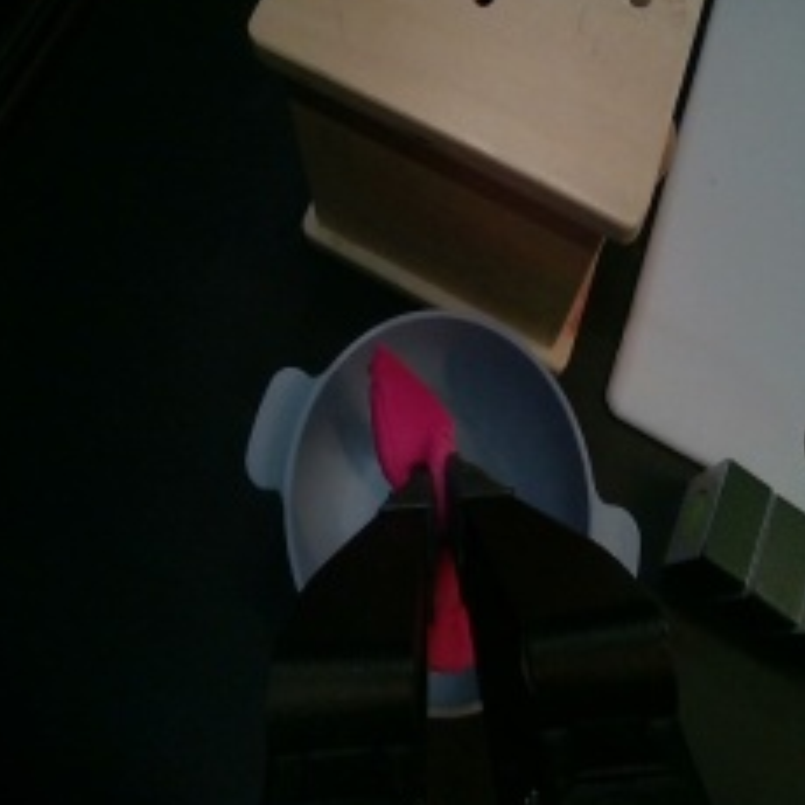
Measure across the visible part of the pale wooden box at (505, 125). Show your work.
Actual size ≈ 16.2 cm
Edge pixels: (282, 72), (663, 164)
Apparent size = sqrt((663 - 282)^2 + (164 - 72)^2) = 392 px
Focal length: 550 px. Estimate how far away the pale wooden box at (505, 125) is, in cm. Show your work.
Depth = focal length * actual size / apparent size = 550 * 16.2 / 392 = 22.7 cm
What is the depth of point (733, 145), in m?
0.347
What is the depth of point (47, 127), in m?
0.372
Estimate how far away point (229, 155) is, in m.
0.362
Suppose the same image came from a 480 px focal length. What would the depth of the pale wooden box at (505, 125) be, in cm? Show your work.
Depth = focal length * actual size / apparent size = 480 * 16.2 / 392 = 19.8 cm
